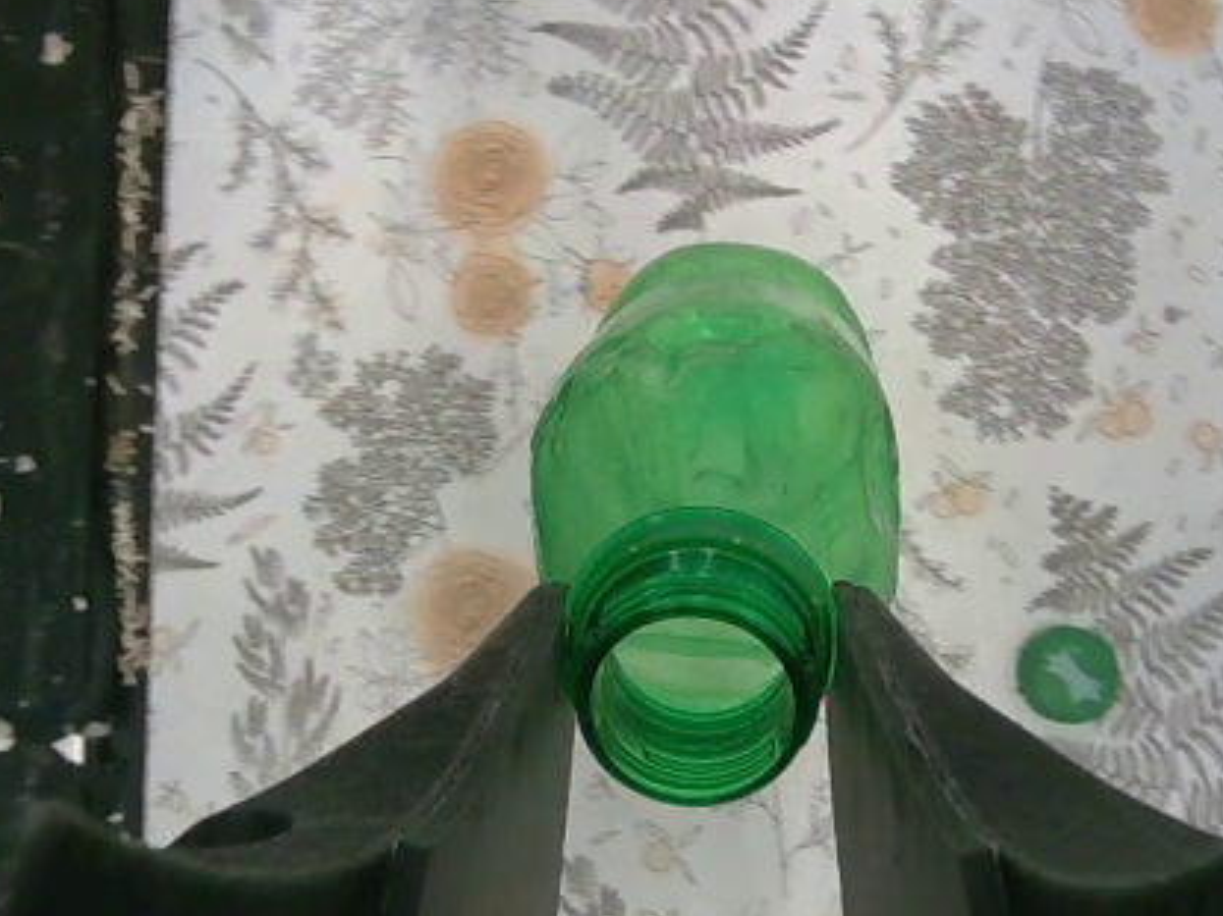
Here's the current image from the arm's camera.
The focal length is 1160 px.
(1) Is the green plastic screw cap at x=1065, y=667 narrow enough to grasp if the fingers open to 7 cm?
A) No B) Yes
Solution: B)
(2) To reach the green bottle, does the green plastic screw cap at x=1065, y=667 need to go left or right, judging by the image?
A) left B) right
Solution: A)
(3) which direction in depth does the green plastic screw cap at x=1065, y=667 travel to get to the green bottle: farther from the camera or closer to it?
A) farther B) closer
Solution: B)
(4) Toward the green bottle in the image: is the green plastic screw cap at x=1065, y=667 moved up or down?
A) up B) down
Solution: A)
